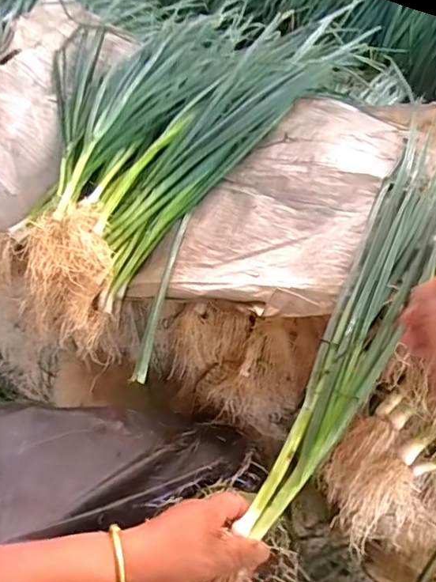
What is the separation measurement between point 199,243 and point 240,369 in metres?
0.187

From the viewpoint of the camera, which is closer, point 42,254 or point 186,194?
point 42,254

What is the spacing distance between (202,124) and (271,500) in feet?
1.862

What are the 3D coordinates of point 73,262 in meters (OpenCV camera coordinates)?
(-0.193, -0.038, 0.659)

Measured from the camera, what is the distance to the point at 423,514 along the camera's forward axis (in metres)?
0.574

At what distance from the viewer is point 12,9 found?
0.928 meters

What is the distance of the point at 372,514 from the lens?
523 millimetres

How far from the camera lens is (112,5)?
103.1cm

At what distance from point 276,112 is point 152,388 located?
487mm

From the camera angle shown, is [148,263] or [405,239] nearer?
[405,239]

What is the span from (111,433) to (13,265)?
0.278 meters

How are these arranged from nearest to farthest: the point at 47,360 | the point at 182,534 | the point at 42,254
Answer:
1. the point at 182,534
2. the point at 42,254
3. the point at 47,360

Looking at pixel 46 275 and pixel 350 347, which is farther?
pixel 46 275

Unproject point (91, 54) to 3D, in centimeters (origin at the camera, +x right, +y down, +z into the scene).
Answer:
(-21.9, -40.8, 85.9)

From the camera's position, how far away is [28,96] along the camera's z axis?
0.778m

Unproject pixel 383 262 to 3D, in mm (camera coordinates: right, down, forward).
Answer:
(188, -32, 564)

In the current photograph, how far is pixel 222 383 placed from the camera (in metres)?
0.658

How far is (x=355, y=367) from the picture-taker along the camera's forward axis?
1.637 feet

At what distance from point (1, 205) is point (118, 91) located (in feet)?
0.870

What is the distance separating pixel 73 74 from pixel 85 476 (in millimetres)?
632

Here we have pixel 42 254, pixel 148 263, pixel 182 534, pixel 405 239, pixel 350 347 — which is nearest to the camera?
pixel 182 534

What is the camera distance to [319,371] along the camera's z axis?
0.505 meters

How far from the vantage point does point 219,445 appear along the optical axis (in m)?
0.639
